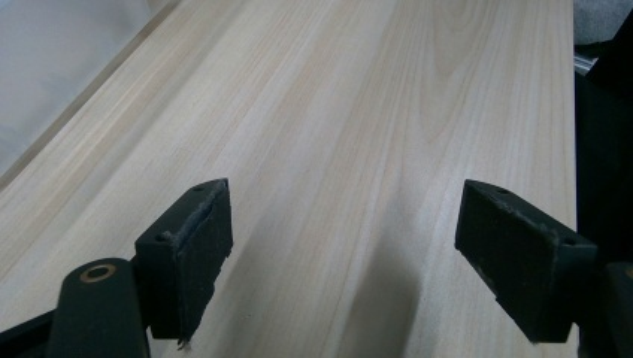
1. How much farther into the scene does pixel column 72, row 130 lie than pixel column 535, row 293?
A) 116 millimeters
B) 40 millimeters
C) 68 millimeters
C
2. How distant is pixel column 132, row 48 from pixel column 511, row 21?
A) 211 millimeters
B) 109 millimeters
A
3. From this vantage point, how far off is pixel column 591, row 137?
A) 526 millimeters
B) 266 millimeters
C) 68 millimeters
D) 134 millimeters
B
